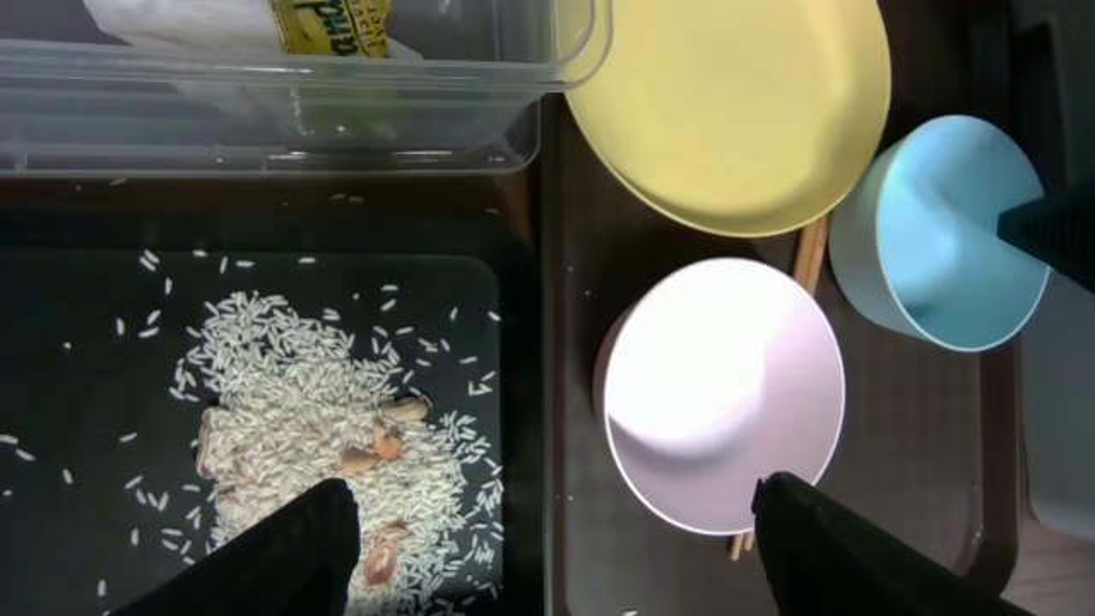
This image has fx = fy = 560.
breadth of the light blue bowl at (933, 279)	11 centimeters
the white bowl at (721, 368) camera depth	29 centimeters
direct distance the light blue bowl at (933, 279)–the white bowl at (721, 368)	14 centimeters
